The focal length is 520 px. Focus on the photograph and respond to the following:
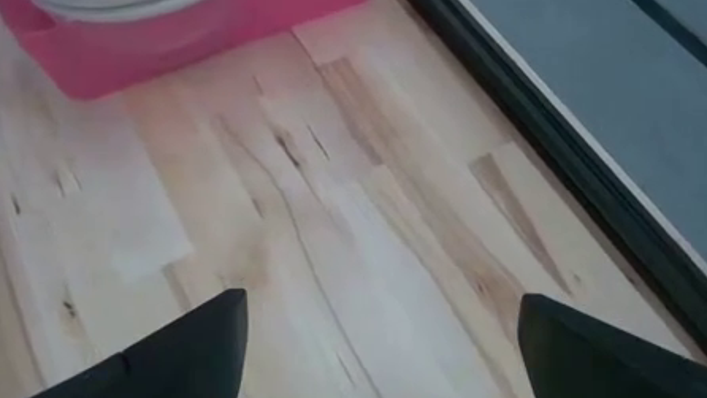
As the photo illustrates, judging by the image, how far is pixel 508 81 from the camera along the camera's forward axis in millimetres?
368

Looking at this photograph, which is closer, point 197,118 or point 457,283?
point 457,283

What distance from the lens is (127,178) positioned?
12.44 inches

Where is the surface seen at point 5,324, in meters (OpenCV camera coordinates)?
(-0.187, 0.067, 0.266)

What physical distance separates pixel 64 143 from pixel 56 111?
0.03 m

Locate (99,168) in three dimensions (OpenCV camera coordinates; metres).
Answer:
(-0.159, -0.019, 0.317)

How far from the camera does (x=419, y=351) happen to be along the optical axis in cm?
28.1

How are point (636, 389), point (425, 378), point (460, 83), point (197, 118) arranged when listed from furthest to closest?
1. point (460, 83)
2. point (197, 118)
3. point (425, 378)
4. point (636, 389)

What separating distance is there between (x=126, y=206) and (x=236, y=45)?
14.3 cm

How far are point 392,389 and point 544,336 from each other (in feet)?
0.63

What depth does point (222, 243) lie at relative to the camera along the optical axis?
0.987ft

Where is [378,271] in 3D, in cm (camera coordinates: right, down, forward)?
(1.4, 4.3, 30.2)

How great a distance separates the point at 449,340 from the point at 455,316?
0.048ft

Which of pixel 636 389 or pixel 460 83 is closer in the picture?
pixel 636 389

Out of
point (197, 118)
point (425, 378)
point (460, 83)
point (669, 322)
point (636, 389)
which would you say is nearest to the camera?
point (636, 389)

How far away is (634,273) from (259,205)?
23.3 cm

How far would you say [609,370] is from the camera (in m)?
0.08

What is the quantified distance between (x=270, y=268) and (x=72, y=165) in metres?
0.14

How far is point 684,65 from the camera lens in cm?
170.3

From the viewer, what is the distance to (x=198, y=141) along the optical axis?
33.4 cm

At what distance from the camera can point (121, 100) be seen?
343mm

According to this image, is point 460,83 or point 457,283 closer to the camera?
point 457,283

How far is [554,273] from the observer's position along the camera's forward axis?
1.022ft
